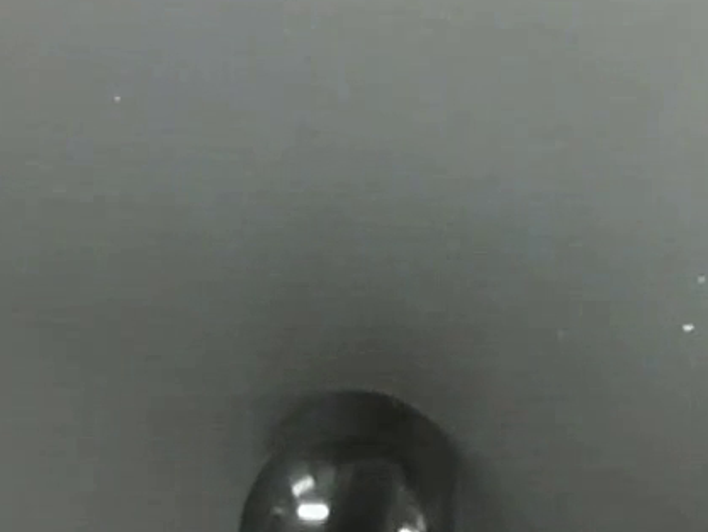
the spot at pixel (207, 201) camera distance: 32 centimetres
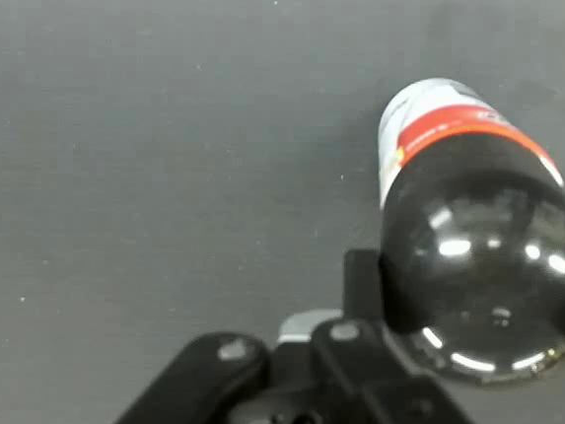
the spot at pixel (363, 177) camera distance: 34 centimetres
